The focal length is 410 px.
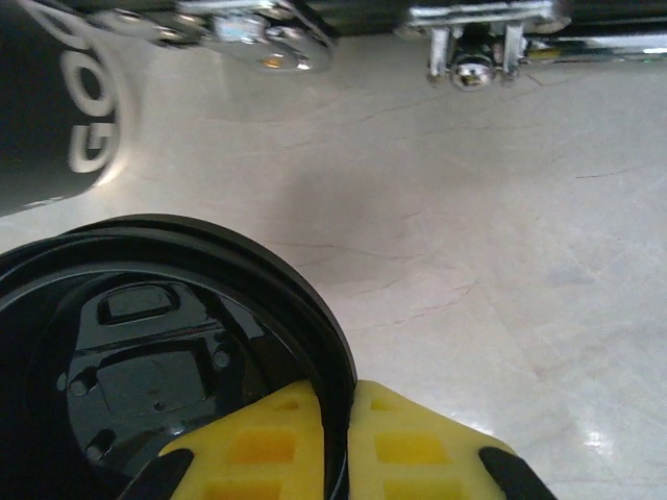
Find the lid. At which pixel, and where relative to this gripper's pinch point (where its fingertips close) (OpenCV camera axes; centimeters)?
(157, 345), offset (-4.4, -1.2, 0.9)

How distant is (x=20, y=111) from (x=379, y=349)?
0.13 metres

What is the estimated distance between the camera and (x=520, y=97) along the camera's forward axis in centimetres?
11.9

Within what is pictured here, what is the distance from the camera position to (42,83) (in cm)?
11.3

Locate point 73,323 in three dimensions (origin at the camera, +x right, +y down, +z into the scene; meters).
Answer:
(-0.062, 0.018, 0.099)

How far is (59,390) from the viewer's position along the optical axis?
103 mm

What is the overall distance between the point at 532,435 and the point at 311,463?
116 mm

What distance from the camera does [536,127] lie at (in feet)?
0.39

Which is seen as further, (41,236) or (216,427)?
(41,236)

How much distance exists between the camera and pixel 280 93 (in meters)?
0.14

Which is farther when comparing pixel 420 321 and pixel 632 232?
pixel 420 321

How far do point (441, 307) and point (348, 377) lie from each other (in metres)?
0.07

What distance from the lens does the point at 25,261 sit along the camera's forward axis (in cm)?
8.3

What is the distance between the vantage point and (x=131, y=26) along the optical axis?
0.10m

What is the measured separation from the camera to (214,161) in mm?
152

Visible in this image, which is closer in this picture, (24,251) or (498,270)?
(24,251)

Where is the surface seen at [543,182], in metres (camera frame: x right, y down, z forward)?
(0.065, -0.021, 0.123)

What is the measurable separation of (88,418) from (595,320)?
0.15 m
